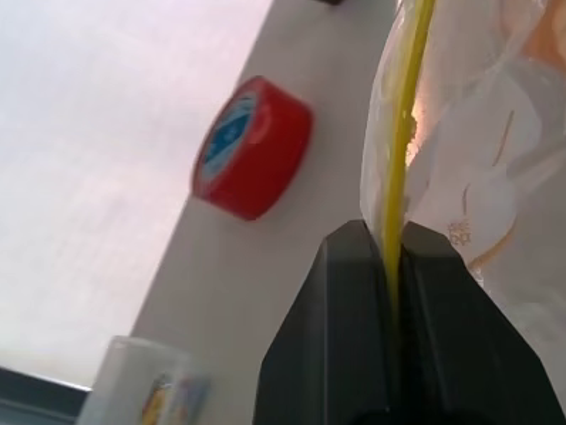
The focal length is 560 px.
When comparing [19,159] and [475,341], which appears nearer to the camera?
[475,341]

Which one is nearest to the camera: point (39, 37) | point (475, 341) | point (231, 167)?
point (475, 341)

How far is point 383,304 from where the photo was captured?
0.07 m

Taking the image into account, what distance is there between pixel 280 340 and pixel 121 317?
0.75m

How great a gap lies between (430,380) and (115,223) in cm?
74.2

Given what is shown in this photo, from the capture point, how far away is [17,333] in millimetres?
740

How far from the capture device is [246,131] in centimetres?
46.0

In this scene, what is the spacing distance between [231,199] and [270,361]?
0.42 m

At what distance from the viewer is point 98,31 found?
73.2 cm

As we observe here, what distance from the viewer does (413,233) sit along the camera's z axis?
81 millimetres

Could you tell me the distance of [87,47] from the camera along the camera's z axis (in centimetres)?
73.1

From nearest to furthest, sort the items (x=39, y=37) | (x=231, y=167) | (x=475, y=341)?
1. (x=475, y=341)
2. (x=231, y=167)
3. (x=39, y=37)

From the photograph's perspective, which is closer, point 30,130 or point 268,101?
point 268,101

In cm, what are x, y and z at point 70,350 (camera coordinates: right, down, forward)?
(-27.8, 18.2, 76.2)

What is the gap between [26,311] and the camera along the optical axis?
0.74m

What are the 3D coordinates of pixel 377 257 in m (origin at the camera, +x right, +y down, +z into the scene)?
(0.013, 0.006, 0.078)

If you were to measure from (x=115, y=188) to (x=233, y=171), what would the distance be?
1.138 feet

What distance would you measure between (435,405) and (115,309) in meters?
0.76

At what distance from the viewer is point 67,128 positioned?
0.74 m

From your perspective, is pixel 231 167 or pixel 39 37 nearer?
pixel 231 167

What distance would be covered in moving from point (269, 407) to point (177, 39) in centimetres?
76.5

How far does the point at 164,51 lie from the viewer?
2.510ft

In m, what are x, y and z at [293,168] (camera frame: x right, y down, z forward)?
(0.010, -0.037, 0.471)
